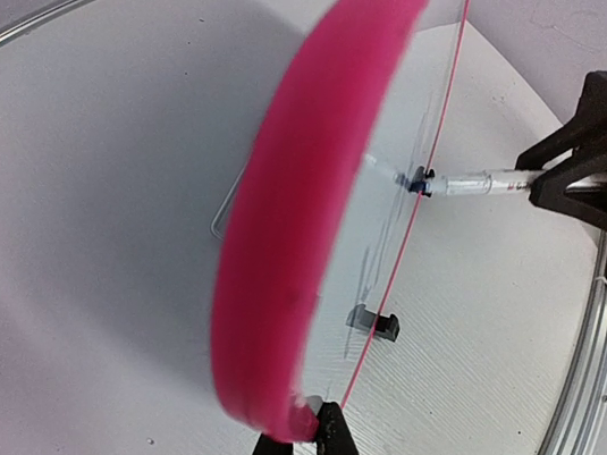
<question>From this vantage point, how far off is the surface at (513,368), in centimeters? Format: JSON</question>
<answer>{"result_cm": 35.1}</answer>
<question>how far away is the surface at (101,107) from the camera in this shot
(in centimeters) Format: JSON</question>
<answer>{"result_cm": 29.5}</answer>
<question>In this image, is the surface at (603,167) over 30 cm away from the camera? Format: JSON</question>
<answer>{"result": false}</answer>
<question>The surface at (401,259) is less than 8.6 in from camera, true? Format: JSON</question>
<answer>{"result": false}</answer>
